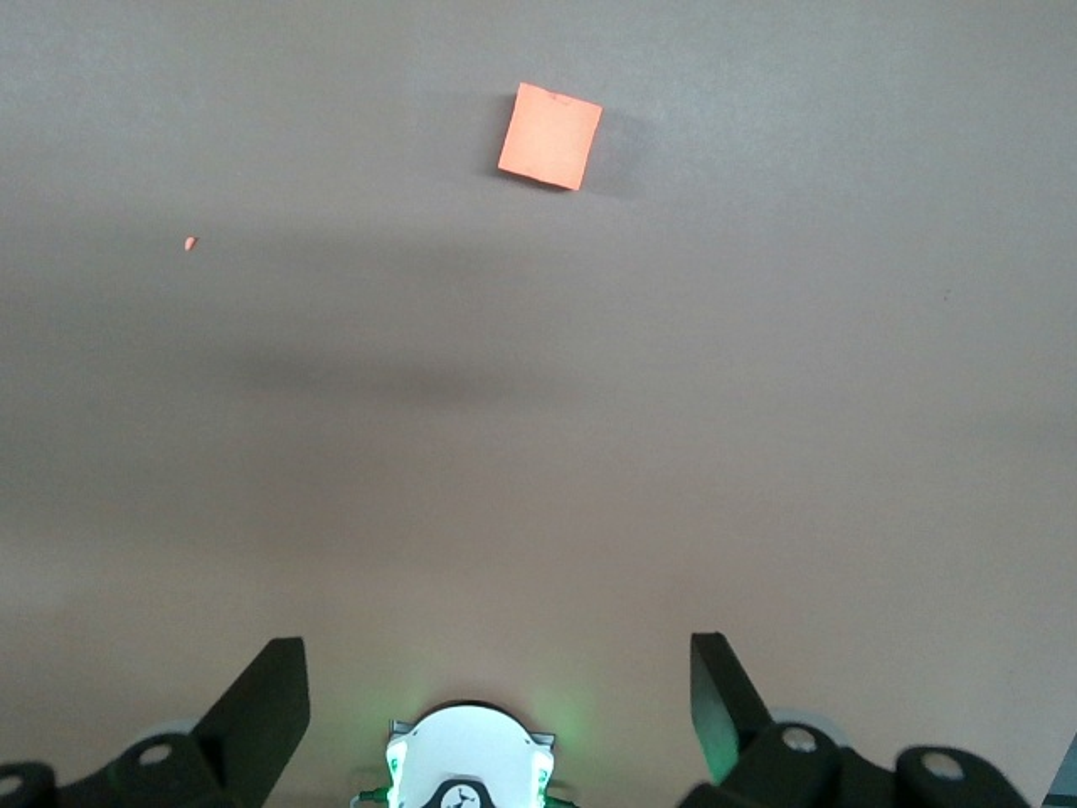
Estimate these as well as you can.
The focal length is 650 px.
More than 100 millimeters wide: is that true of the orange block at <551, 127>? Nope
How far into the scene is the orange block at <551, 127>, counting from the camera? Approximately 18.5 inches
